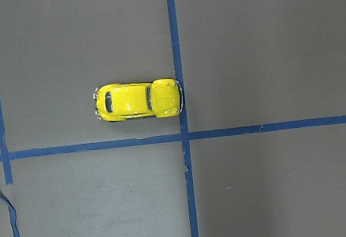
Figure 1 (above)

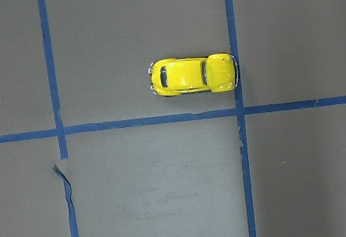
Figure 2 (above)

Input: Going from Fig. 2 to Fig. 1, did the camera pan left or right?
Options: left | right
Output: right
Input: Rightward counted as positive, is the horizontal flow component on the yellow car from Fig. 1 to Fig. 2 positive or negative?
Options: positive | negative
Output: positive
